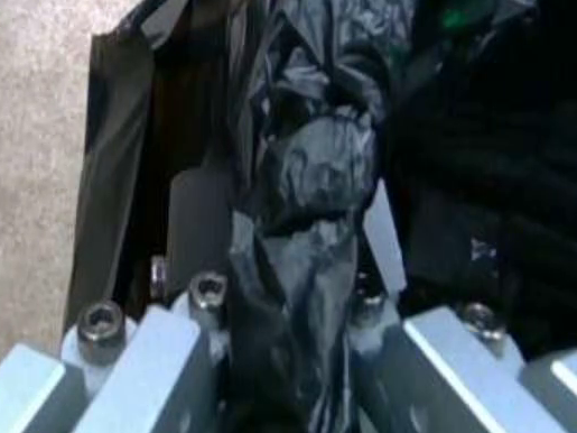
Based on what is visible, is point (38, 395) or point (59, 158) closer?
point (38, 395)

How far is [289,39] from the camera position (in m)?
0.10

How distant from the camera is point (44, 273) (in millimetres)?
379

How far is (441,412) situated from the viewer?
8.8 centimetres

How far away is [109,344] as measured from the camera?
0.308ft

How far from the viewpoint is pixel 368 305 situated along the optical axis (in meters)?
0.11

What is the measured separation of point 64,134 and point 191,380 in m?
0.39

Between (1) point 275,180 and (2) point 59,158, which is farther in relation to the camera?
(2) point 59,158

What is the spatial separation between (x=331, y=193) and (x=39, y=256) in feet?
1.13

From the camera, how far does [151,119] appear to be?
0.14 meters

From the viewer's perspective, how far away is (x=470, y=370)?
0.09 m

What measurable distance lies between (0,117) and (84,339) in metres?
0.38

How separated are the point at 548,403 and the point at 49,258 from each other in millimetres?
365

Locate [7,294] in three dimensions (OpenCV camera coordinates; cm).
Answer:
(-19.7, 4.2, 36.1)

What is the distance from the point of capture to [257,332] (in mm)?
93

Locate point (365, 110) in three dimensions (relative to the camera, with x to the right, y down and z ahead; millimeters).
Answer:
(13, -14, 97)

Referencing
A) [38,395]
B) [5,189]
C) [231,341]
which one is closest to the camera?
[38,395]

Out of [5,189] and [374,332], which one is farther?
[5,189]

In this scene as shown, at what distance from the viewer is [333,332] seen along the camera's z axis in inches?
3.72

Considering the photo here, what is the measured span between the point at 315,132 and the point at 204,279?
0.100 feet

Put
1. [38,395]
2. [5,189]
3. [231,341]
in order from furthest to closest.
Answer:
[5,189]
[231,341]
[38,395]

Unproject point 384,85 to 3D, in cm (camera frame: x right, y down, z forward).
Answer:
(1.7, -1.8, 10.1)
